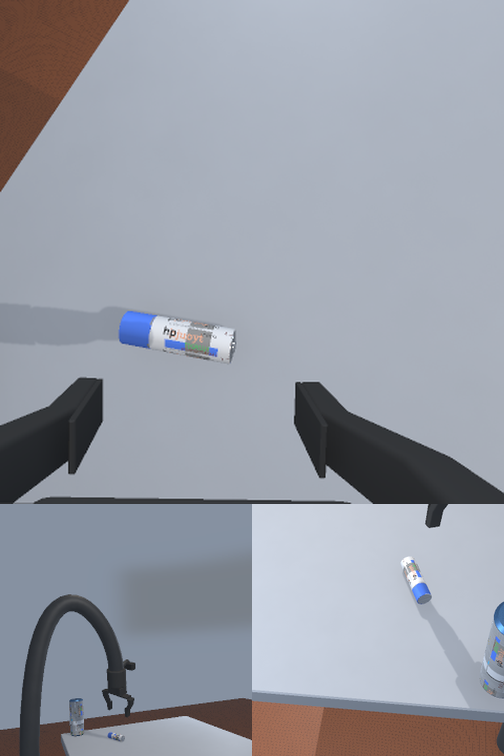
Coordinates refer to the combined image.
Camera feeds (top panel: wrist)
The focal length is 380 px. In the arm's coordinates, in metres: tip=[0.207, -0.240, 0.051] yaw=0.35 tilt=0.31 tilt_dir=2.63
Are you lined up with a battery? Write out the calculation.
Battery: pixel (177, 336)
Where the gripper would land: (233, 367)
Offset right in the image ≈ -0.031 m
Offset up in the image ≈ 0.019 m
Image right, in the arm's axes = (cos(yaw), sin(yaw)) = (cos(0.35), sin(0.35)) = (0.939, 0.343)
Image up, in the arm's axes = (-sin(yaw), cos(yaw)) = (-0.343, 0.939)
Move = offset right × image right + offset up × image up = -0.031 × (0.939, 0.343) + 0.019 × (-0.343, 0.939) = (-0.036, 0.007) m
New position = tip + move = (0.207, -0.240) + (-0.036, 0.007) = (0.171, -0.233) m
Distance to move = √((-0.036)² + 0.007²) = 0.037 m
Lined up (within 0.02 m)? 0.037 ≥ 0.02, so no
